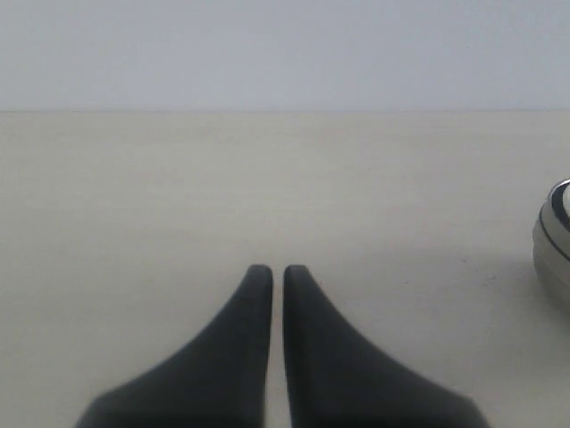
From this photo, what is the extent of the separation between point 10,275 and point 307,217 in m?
0.273

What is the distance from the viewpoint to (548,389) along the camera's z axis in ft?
1.005

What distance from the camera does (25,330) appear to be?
339mm

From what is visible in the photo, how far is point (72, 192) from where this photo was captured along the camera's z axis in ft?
1.601

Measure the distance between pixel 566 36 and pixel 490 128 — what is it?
161 mm

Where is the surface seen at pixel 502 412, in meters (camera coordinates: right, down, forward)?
(0.139, 0.127, 0.293)

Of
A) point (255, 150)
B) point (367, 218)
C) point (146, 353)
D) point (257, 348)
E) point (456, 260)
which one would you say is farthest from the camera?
point (255, 150)

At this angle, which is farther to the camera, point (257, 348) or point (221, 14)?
point (221, 14)

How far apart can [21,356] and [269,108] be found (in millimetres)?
466

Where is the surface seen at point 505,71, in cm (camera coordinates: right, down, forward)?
(32.2, -20.8, 64.5)

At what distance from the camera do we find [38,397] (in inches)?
11.65

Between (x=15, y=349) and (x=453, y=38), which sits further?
(x=453, y=38)

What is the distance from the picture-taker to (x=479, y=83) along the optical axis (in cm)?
65.5

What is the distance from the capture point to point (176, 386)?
0.199 feet

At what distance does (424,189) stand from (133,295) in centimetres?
32.7

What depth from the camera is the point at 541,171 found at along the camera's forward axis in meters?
0.539

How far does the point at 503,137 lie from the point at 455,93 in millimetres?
102

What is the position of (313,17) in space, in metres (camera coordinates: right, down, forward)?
(0.038, -0.266, 0.591)

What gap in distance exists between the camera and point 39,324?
34.4 cm

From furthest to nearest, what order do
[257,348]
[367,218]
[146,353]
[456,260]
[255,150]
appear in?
1. [255,150]
2. [367,218]
3. [456,260]
4. [146,353]
5. [257,348]

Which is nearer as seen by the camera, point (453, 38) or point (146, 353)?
point (146, 353)

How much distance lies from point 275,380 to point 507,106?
57.9 centimetres

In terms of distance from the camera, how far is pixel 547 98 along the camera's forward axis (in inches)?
26.49
